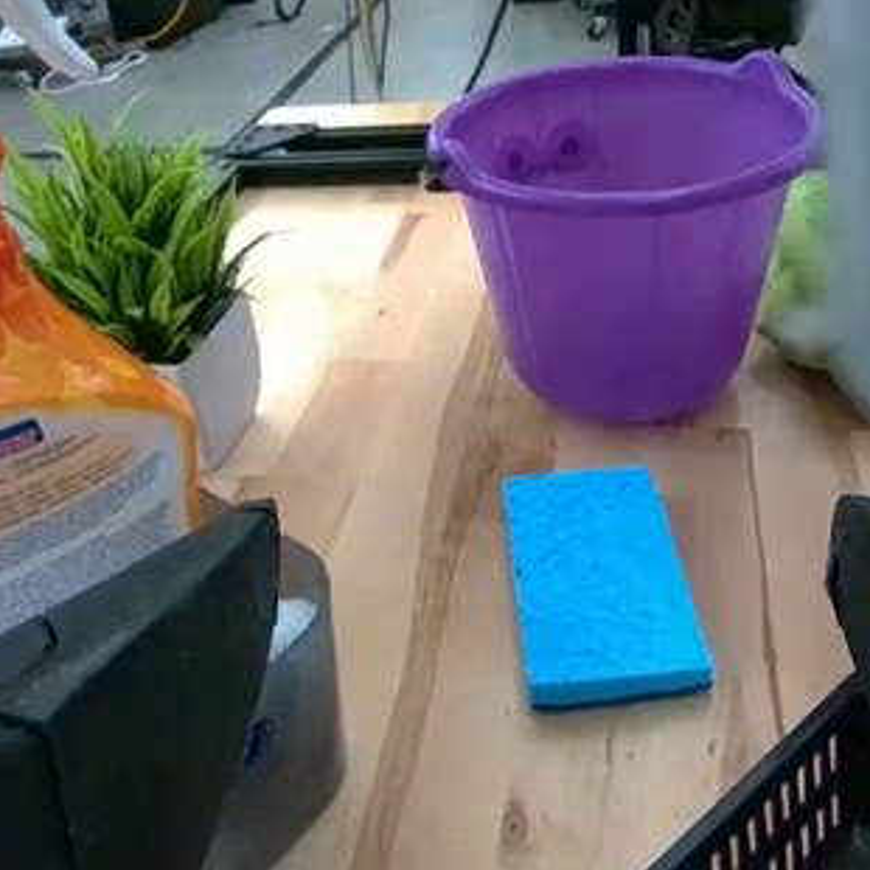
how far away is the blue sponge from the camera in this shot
About 31.9 cm.

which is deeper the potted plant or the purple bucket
The purple bucket.

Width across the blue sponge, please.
About 6.0 cm.

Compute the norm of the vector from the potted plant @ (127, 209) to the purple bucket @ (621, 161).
About 24.3 cm.

